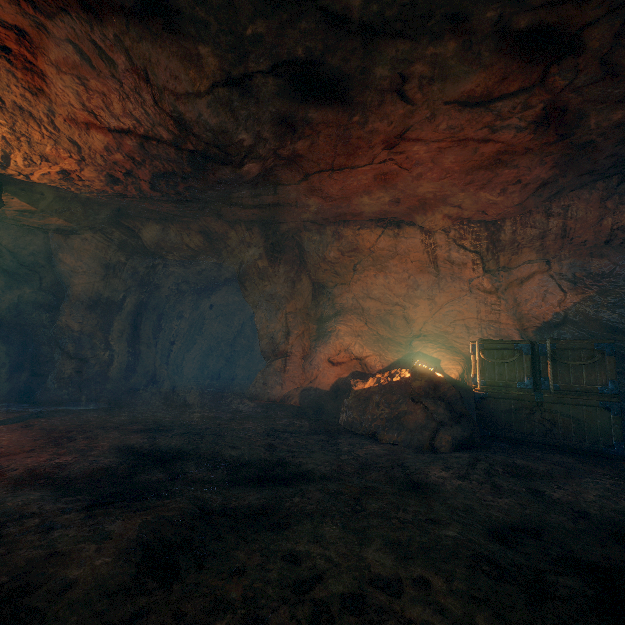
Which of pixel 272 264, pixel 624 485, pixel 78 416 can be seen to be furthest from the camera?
pixel 272 264

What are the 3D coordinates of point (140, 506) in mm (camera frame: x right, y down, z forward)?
(-1624, 1829, 3014)

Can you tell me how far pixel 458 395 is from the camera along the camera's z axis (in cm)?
590

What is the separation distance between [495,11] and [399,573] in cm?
514

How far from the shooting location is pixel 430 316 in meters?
9.96

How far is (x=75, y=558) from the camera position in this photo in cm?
215

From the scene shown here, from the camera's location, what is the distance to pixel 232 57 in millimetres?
3780

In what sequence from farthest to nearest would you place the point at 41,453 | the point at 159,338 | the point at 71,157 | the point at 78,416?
the point at 159,338 > the point at 78,416 > the point at 71,157 > the point at 41,453

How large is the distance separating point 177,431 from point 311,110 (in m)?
5.66

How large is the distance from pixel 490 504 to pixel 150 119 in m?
6.31

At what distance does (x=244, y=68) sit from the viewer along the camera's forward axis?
3895 mm

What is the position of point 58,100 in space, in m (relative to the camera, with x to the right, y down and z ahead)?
(-3.72, -3.11, 4.71)

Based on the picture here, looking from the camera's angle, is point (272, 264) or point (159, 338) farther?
point (159, 338)

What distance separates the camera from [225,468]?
4204 millimetres

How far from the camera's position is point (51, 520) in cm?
263

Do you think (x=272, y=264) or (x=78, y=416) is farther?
(x=272, y=264)

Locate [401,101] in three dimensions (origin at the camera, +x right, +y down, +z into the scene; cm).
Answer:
(121, -288, 437)

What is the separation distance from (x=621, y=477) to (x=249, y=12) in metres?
6.98

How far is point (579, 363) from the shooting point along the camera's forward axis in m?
5.22

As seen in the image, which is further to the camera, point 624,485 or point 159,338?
point 159,338

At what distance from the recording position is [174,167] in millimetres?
5533

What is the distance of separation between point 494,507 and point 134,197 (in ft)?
28.1

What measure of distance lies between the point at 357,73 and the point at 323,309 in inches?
282
